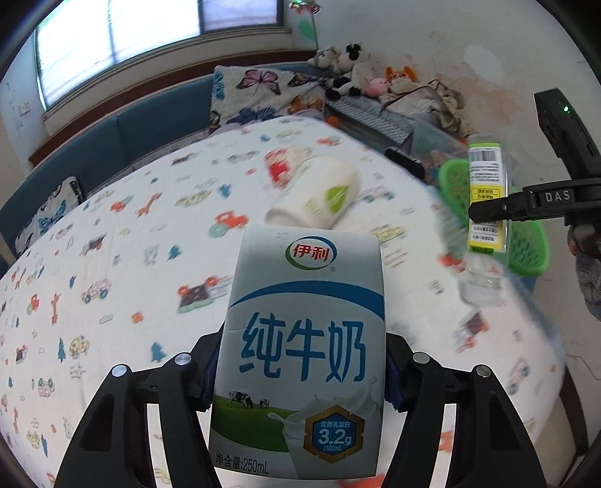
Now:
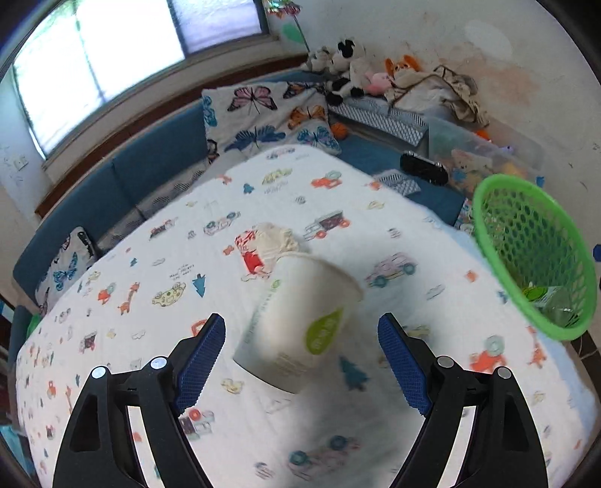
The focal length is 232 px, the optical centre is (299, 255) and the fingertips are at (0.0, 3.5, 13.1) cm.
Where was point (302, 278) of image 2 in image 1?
[324, 165]
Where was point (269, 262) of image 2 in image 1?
[293, 168]
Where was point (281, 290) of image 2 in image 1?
[310, 170]
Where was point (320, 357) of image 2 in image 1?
[332, 217]
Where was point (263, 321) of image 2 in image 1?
[291, 193]
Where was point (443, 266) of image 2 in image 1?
[414, 199]
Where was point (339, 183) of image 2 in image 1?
[339, 143]
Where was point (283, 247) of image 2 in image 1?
[305, 160]
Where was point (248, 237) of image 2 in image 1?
[278, 152]
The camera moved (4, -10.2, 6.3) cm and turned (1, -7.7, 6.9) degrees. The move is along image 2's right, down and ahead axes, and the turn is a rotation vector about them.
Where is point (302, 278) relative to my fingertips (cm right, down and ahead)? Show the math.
In image 1: (324, 165)
Lens distortion: too large to triangulate
Depth by eye ≈ 14.4 cm
Right of the camera = (x − centre x) × depth ÷ focal length = (302 − 299) × 14.4 ÷ 232 = 0.2 cm
Down from the camera = (y − centre y) × depth ÷ focal length = (278 − 255) × 14.4 ÷ 232 = 1.4 cm
From the fingertips = (right, down, depth) − fingertips = (0.2, 1.4, 14.4) − (0.0, 3.5, 13.1) = (0.2, -2.1, 1.3) cm
Between the fingers? no
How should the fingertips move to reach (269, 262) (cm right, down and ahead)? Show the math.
In image 1: (293, 168)
Lens distortion: too large to triangulate
Depth by eye ≈ 18.6 cm
Right of the camera = (x − centre x) × depth ÷ focal length = (269 − 299) × 18.6 ÷ 232 = -2.4 cm
Down from the camera = (y − centre y) × depth ÷ focal length = (262 − 255) × 18.6 ÷ 232 = 0.6 cm
From the fingertips = (right, down, depth) − fingertips = (-2.4, 0.6, 18.6) − (0.0, 3.5, 13.1) = (-2.4, -2.9, 5.5) cm
Between the fingers? no
